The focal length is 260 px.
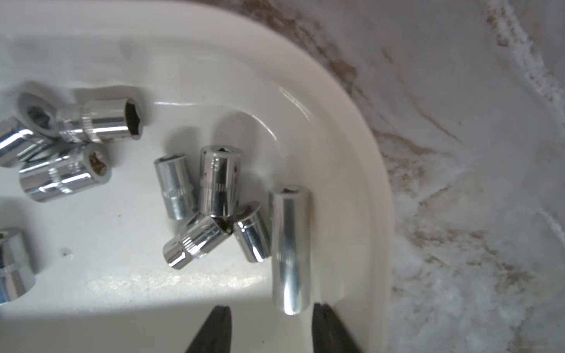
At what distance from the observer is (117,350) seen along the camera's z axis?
136 millimetres

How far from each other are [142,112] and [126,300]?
90 mm

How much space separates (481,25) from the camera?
4.67 inches

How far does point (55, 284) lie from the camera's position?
12.3cm

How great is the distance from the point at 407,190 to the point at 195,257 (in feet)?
0.36

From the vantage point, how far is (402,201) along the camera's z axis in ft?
0.46

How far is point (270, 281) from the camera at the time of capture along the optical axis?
0.450 ft

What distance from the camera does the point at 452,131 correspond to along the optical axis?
0.431 ft

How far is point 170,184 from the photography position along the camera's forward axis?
0.351ft

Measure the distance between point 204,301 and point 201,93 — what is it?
0.10m

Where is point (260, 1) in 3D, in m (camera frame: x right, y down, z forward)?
(-0.009, -0.067, 0.105)

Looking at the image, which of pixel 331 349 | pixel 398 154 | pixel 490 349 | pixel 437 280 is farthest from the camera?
pixel 490 349

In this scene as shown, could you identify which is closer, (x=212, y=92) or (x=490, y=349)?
(x=212, y=92)

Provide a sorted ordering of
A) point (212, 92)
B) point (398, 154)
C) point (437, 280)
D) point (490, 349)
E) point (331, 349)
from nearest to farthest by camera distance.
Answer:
point (331, 349), point (212, 92), point (398, 154), point (437, 280), point (490, 349)

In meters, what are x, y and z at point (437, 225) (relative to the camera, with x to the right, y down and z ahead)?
(0.084, 0.025, 0.145)

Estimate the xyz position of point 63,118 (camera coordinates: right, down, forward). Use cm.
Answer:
(-8.4, -2.1, 9.5)

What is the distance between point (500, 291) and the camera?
0.16 m

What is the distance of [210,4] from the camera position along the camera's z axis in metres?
0.10

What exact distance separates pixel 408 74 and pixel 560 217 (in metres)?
0.12

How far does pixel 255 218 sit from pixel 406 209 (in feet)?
0.27

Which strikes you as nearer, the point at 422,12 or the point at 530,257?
the point at 422,12

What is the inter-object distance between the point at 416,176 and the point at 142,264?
0.470ft

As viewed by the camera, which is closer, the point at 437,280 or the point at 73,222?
the point at 73,222
